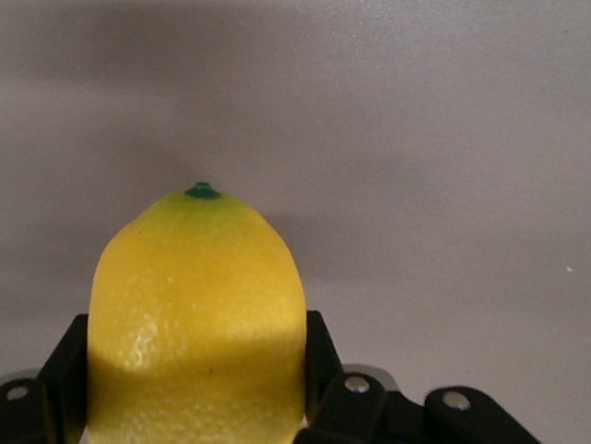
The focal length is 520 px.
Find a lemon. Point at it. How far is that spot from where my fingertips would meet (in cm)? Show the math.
Where the fingertips would meet: pixel (198, 335), depth ≈ 16.4 cm
Lemon: pixel (197, 331), depth ≈ 11.4 cm
Ahead = object depth − fingertip depth = 11.4 − 16.4 = -5.0 cm
Right of the fingertips ≈ 0.3 cm
Down from the fingertips ≈ -1.9 cm
Total distance = √(ahead² + right² + down²) = √((-5.0)² + 0.3² + (-1.9)²) = 5.4 cm
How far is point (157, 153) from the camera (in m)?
0.199
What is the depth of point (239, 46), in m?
0.188
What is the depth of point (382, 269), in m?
0.210
